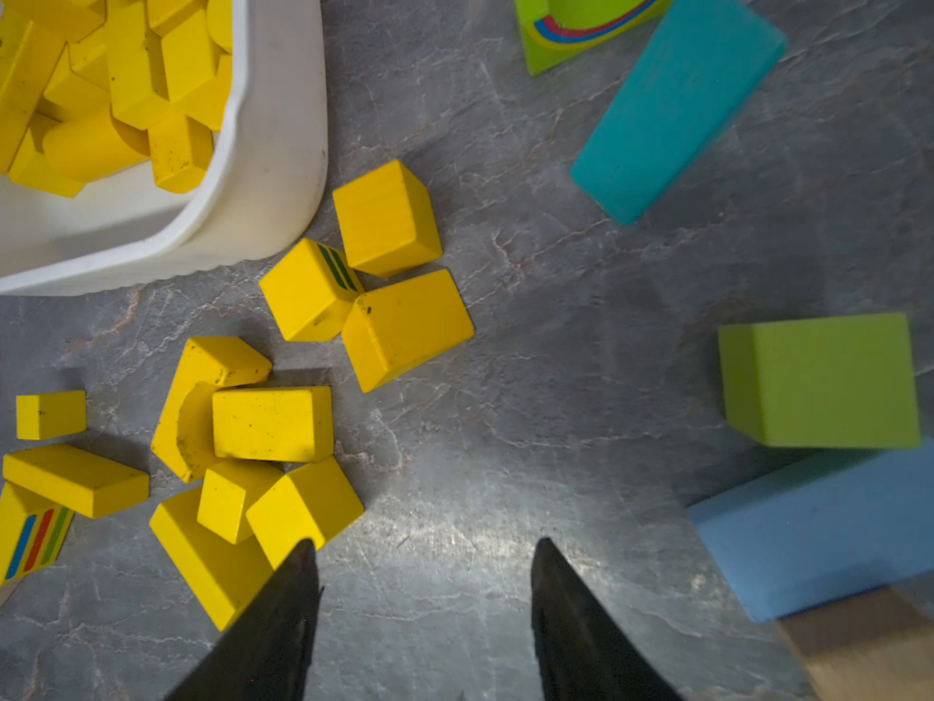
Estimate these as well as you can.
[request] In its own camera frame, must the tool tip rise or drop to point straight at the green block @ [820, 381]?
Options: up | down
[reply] up
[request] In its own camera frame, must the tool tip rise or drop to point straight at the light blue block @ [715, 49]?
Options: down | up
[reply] up
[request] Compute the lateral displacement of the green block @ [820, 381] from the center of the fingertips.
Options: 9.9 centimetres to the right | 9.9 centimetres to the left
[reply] 9.9 centimetres to the right
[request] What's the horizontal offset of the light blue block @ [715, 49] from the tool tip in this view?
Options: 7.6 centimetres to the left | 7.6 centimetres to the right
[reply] 7.6 centimetres to the right
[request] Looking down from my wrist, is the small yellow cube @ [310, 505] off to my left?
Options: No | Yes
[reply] Yes
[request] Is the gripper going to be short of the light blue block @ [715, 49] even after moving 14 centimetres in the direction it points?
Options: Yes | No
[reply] No
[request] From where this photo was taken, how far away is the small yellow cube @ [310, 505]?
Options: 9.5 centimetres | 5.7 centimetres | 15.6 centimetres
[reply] 15.6 centimetres
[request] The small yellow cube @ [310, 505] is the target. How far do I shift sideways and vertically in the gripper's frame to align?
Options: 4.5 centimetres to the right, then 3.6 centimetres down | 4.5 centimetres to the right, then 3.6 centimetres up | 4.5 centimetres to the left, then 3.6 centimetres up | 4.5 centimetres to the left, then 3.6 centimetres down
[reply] 4.5 centimetres to the left, then 3.6 centimetres down
